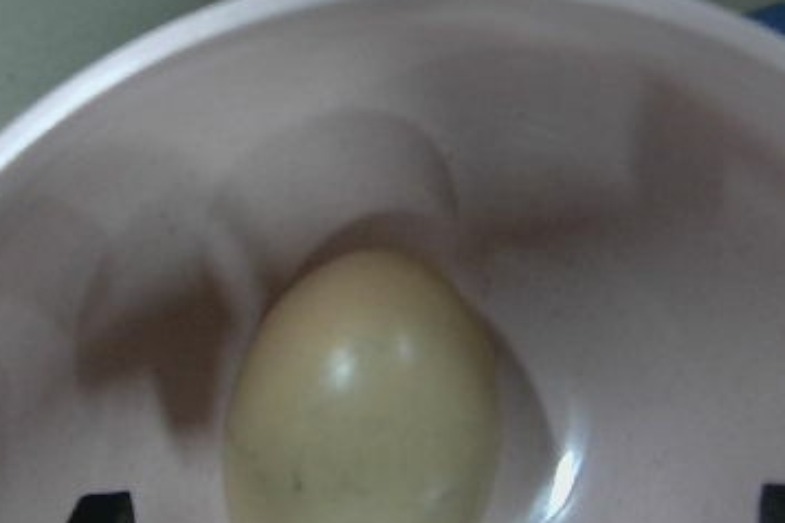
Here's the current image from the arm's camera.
Prompt: Spatially speaking, is the gripper on the right-hand side of the bowl near 737,280? (yes/no)
Response: No.

Prompt: If the bowl near 737,280 had to go to where the egg near 361,444 is, what would the move be in the camera's left/right, up/down and forward/back directions? (Unit: mm) Roughly is fine.
Response: Left: 61 mm, then down: 22 mm, then back: 18 mm.

